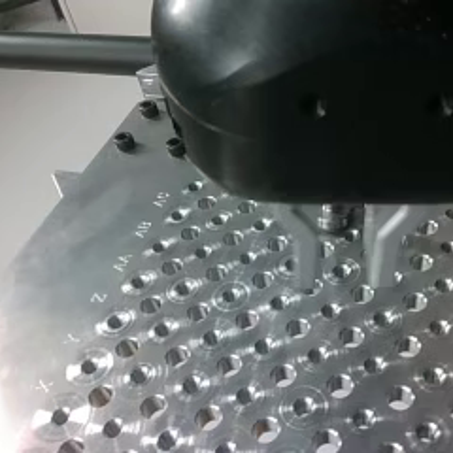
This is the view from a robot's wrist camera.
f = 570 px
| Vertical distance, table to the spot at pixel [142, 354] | 0 mm |
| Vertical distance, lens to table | 176 mm |
